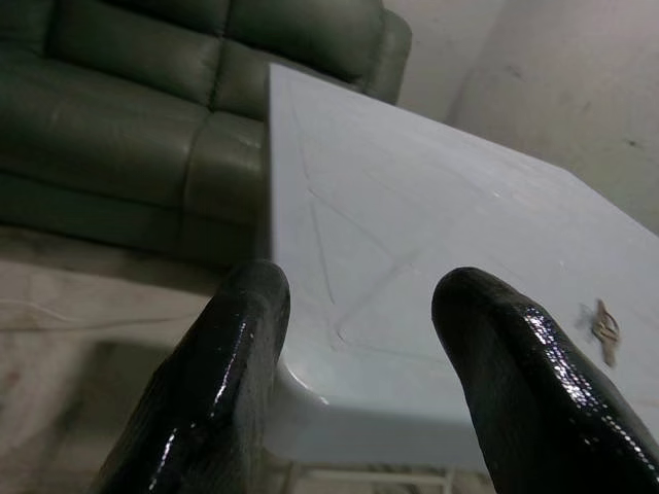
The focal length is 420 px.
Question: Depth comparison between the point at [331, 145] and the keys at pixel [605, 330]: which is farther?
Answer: the point at [331, 145]

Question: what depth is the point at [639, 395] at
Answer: 10.9 in

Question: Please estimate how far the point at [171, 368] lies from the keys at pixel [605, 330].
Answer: 14.7 in

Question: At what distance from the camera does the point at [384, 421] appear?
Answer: 7.3 in

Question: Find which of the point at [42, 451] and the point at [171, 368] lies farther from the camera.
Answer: the point at [42, 451]

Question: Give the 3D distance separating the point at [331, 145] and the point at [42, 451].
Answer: 31.9 in

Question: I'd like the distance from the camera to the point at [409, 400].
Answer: 7.7 in

